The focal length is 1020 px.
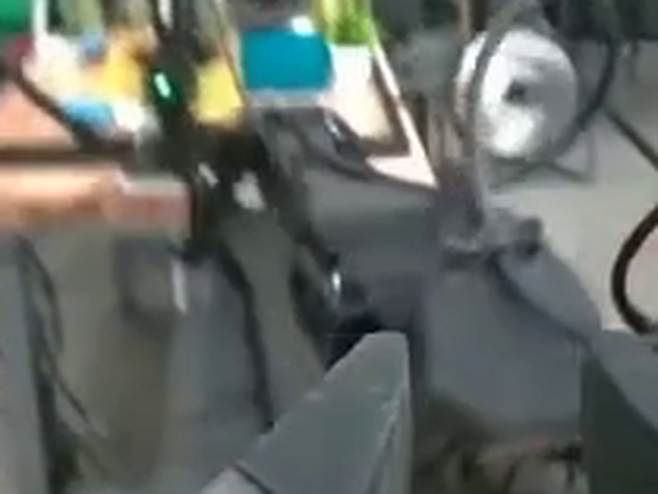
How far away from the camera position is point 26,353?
1.67m

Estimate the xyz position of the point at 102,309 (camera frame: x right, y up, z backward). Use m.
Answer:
(-0.596, -0.165, -2.802)

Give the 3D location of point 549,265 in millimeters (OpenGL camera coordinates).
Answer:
(73, -6, -334)

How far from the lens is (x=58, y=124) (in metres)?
1.78

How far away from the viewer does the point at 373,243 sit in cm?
41.1

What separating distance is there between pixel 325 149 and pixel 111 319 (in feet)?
7.42

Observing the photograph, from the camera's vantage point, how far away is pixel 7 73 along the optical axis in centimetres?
181.3

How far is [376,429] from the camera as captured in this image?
8.2 centimetres

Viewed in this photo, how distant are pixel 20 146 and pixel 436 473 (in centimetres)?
146.3

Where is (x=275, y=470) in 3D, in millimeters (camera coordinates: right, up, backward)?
(-4, -16, -75)

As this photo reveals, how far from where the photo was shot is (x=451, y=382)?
1.002ft

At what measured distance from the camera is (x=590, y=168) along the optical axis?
389.7 centimetres

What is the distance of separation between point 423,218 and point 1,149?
1.38 metres

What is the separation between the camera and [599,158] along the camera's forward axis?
4.00 meters

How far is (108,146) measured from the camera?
1686mm
